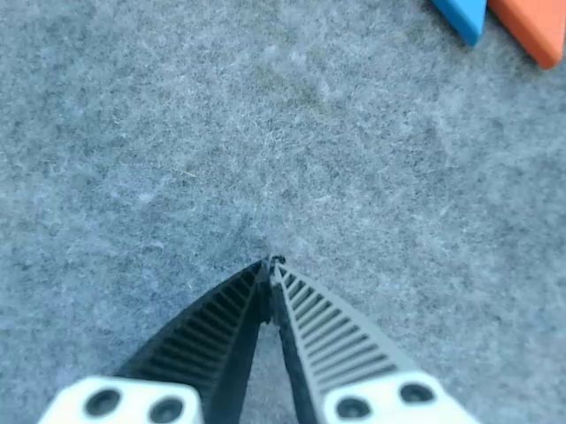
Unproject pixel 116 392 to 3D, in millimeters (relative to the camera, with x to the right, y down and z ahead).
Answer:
(-30, 32, 72)

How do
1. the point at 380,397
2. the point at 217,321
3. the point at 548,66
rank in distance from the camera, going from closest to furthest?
the point at 380,397 → the point at 217,321 → the point at 548,66

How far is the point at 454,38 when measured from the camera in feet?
0.441

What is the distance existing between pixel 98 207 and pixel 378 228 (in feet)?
0.312

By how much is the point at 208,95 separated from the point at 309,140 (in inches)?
1.52

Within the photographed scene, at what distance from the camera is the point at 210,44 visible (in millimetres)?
140

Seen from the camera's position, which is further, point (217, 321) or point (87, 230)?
point (87, 230)

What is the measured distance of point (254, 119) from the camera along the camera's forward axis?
13.6 cm

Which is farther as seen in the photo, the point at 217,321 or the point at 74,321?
the point at 74,321

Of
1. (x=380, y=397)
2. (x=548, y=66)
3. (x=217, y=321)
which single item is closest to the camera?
(x=380, y=397)

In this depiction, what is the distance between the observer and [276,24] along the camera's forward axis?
5.46 inches

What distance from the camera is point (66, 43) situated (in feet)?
0.471

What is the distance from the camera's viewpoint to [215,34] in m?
0.140

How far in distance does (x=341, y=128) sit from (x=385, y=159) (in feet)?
0.058

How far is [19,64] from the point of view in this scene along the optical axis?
0.144 m

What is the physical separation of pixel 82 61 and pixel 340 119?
0.093 m

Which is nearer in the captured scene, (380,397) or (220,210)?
(380,397)

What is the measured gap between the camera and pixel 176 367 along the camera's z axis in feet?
0.274

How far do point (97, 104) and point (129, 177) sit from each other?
0.029 meters

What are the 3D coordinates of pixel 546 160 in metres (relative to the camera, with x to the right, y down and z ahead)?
(0.085, -0.017, 0.129)

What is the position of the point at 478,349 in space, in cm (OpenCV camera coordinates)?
(6.1, 4.2, 12.5)

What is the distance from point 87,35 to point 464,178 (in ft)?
0.458

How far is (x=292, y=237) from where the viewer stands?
132 millimetres
